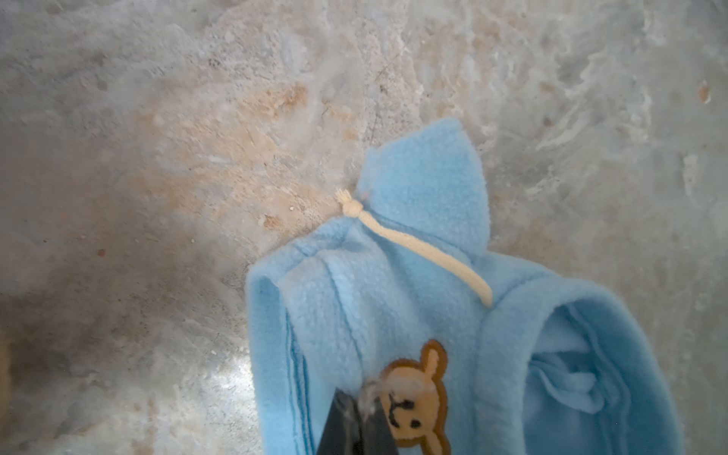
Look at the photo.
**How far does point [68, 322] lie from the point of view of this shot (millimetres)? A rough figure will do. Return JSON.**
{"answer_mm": 130}

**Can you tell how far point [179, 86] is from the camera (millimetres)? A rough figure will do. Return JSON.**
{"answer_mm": 134}

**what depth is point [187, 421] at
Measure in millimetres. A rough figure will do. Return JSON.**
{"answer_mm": 129}

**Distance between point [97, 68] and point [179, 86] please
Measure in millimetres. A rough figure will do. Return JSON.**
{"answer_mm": 43}

